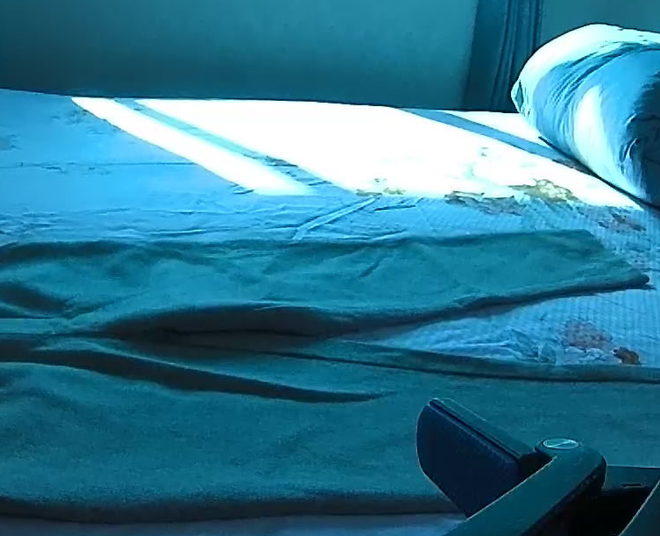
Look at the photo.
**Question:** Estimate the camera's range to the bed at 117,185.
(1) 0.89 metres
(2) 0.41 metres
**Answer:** (1) 0.89 metres

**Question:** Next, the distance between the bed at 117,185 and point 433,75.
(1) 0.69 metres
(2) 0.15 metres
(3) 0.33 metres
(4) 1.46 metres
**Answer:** (4) 1.46 metres

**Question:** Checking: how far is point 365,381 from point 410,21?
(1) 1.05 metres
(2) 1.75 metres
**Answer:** (2) 1.75 metres

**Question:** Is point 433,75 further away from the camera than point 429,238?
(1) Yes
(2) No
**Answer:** (1) Yes

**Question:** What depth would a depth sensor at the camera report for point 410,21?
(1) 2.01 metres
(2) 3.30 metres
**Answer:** (1) 2.01 metres

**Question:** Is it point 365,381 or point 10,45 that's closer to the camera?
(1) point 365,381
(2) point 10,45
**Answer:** (1) point 365,381

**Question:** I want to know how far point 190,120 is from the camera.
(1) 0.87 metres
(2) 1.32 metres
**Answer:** (2) 1.32 metres

